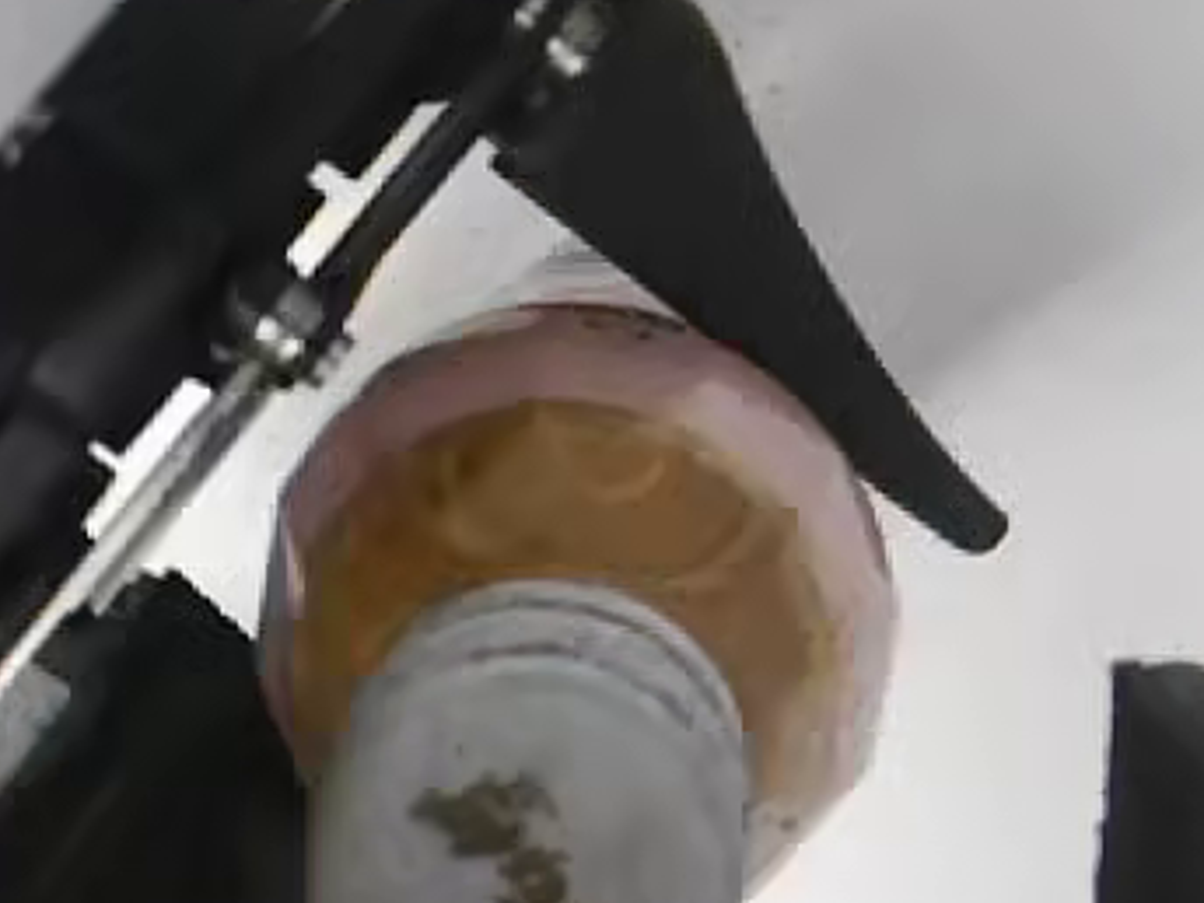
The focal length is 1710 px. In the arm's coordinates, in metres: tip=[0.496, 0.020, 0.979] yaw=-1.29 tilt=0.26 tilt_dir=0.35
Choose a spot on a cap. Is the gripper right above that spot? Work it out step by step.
Cap: pixel (530, 827)
Going straight down, the gripper lands at: (678, 802)
Gap right in the picture ≈ -0.010 m
Gap up in the picture ≈ 0.003 m
Picture right, in the arm's axes = (cos(yaw), sin(yaw)) = (cos(-1.29), sin(-1.29)) = (0.277, -0.961)
Picture up, in the arm's axes = (-sin(yaw), cos(yaw)) = (0.961, 0.277)
Move = gap right · picture right + gap up · picture up = -0.010 · (0.277, -0.961) + 0.003 · (0.961, 0.277) = (0.000, 0.010) m
Goal = tip + move = (0.496, 0.020) + (0.000, 0.010) = (0.496, 0.030) m
Length of the move = √(0.000² + 0.010²) = 0.010 m
Lined up (within 0.02 m)? 0.010 < 0.02, so yes
